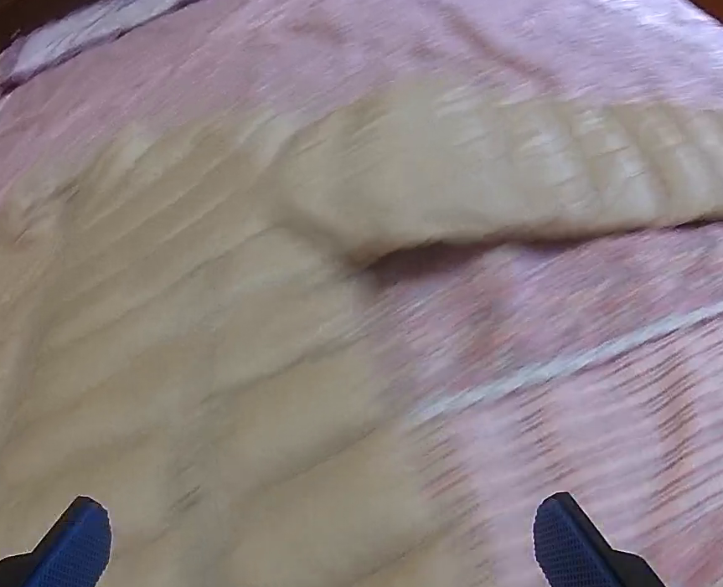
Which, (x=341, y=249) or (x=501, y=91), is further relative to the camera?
(x=501, y=91)

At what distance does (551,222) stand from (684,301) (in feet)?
0.26

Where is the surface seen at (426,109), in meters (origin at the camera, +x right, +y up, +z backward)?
(0.042, 0.117, -0.313)

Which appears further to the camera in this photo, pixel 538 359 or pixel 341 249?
pixel 341 249

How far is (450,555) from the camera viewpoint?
141 mm

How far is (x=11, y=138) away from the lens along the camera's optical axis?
2.433 ft

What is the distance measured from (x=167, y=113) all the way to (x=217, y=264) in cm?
38.8

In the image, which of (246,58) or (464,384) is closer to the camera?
(464,384)

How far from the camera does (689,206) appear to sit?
0.873 ft

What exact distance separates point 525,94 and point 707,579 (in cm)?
37.7

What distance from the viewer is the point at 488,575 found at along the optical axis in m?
0.14

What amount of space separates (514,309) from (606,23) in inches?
21.66

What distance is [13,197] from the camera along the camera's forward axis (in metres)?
0.41

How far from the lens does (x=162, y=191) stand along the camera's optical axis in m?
0.35

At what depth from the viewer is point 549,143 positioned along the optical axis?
296mm

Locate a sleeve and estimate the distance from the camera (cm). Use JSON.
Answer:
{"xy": [617, 163], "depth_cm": 28.4}

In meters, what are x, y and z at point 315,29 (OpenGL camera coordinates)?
(-0.058, 0.381, -0.673)

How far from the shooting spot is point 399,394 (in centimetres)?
19.0
